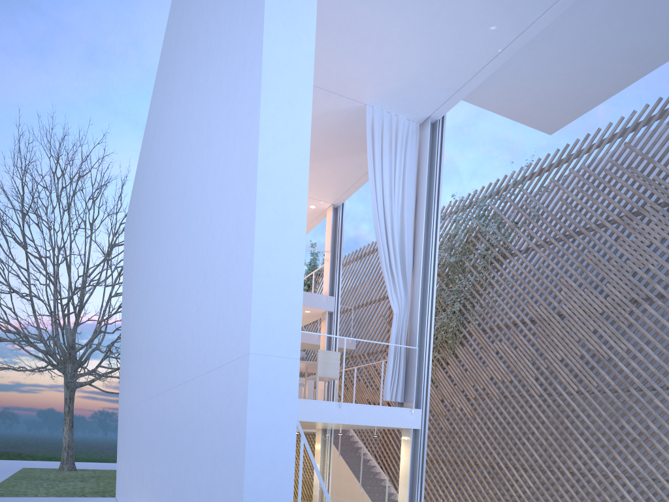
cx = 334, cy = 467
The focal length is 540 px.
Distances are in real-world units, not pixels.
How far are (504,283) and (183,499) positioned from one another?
453 cm

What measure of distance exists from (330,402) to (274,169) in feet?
7.51

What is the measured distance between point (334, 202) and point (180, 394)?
12.5 feet

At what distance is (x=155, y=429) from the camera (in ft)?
14.1

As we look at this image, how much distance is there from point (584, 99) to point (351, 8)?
2.20 meters

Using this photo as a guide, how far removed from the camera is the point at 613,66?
3.97 metres

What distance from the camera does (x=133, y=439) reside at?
6.06 m

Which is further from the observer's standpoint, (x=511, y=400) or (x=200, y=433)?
(x=511, y=400)

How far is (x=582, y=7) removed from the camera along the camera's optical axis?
345 cm

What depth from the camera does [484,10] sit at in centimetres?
325

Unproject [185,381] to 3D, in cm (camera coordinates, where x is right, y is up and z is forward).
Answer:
(-86, 49, 309)

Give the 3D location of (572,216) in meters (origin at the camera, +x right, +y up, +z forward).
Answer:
(2.97, 3.12, 6.70)

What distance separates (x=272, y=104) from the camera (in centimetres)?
188

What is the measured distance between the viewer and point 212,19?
2.65 metres

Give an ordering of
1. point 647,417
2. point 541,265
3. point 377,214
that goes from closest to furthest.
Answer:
point 377,214 < point 647,417 < point 541,265

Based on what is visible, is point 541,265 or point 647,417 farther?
point 541,265

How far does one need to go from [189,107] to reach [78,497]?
6.87 m

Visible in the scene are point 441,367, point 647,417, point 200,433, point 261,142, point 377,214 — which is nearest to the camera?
point 261,142

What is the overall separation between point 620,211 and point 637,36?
4.75 feet

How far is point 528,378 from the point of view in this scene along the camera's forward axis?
18.5ft

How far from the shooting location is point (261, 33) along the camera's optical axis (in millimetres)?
1869

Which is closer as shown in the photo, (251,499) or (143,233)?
(251,499)

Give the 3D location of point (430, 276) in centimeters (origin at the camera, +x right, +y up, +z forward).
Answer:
(79, 157, 442)
